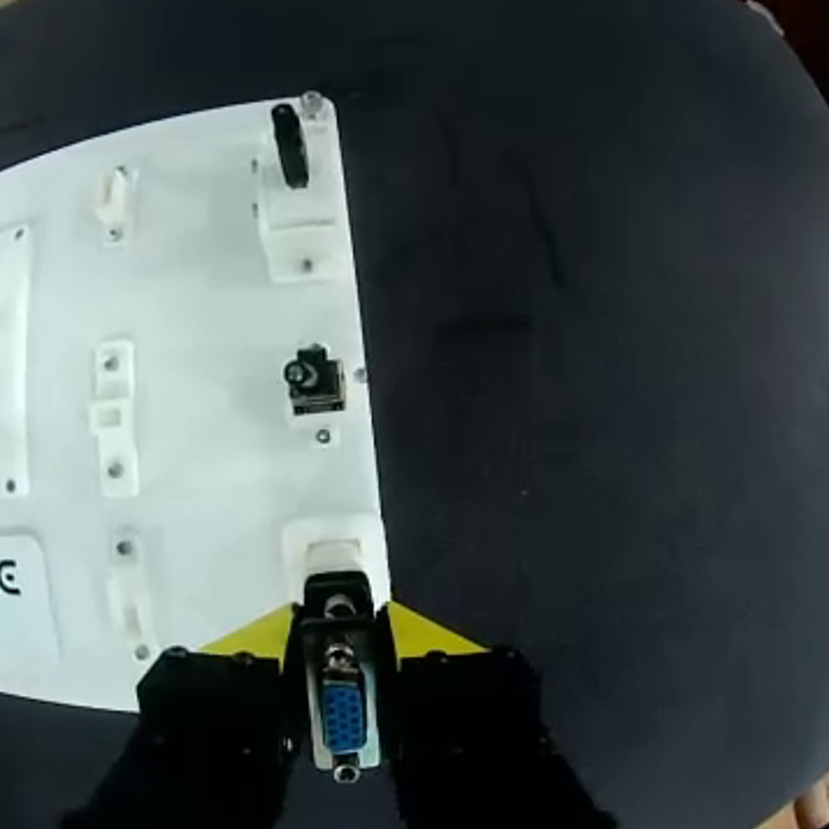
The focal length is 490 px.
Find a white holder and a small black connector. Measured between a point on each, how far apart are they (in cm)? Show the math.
White holder: at (296, 228), depth ≈ 15.5 cm
Small black connector: at (316, 381), depth ≈ 15.3 cm
Difference across the image ≈ 5.4 cm
Depth difference = 15.5 - 15.3 = 0.2 cm
Straight-line distance = sqrt(difference across the image^2 + depth difference^2) = sqrt(5.4^2 + 0.2^2) = 5.4 cm
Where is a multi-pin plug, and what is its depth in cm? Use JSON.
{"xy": [340, 707], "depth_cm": 9.3}
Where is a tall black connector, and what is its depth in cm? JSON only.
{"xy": [286, 145], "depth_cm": 13.3}
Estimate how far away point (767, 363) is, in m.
0.187
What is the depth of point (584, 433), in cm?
18.2
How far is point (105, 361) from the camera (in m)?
0.169
